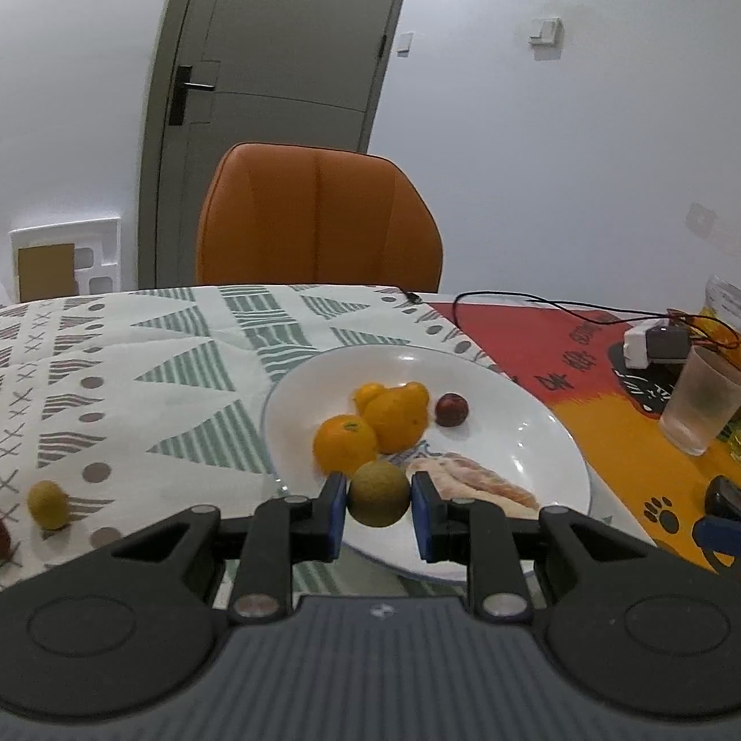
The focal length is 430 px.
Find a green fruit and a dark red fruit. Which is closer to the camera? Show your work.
Green fruit: at (380, 489), depth ≈ 13.3 cm
Dark red fruit: at (453, 410), depth ≈ 30.8 cm
Comparison: 13.3 < 30.8
Answer: green fruit
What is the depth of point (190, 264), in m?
1.51
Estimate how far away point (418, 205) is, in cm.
78.3
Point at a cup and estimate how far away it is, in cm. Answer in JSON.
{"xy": [709, 389], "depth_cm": 34.2}
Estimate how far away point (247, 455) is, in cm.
25.0
